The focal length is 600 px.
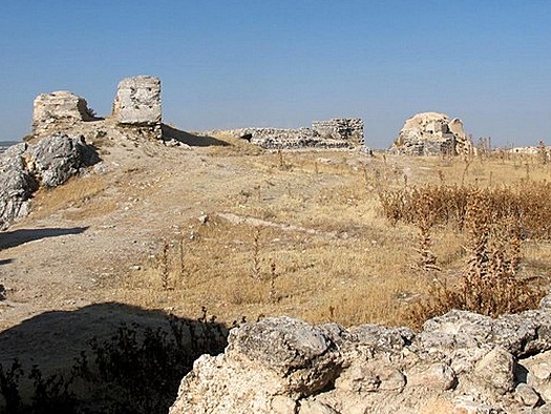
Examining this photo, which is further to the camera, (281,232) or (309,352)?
(281,232)

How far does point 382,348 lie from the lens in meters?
3.94

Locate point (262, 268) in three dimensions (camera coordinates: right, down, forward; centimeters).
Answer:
(-23, 114, 1128)

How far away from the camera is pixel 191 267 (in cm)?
1187

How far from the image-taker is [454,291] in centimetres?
746

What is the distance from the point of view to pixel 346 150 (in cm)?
2784

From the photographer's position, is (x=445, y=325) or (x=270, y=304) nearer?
(x=445, y=325)

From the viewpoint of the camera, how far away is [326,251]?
12.1 meters

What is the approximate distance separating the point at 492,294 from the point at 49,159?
16207mm

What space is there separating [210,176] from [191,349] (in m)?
12.6

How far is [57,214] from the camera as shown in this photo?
17.4 meters

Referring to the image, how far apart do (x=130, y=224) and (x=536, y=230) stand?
9.64 metres

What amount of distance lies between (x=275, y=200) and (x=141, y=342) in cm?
928

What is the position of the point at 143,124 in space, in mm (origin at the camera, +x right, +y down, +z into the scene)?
(-5295, -3303, 23903)

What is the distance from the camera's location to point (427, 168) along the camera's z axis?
21314 millimetres

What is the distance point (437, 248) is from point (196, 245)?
5.29 m

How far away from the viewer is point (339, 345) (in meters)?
3.83

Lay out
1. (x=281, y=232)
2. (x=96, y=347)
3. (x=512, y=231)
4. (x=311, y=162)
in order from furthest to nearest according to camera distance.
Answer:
(x=311, y=162) → (x=281, y=232) → (x=512, y=231) → (x=96, y=347)

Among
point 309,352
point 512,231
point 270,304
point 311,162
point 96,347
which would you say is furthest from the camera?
point 311,162

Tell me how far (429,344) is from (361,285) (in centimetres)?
551

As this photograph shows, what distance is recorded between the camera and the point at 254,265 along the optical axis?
11.4m

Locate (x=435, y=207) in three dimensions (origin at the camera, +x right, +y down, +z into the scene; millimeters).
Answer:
(3739, 7, 14076)

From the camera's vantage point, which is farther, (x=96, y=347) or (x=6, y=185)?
(x=6, y=185)
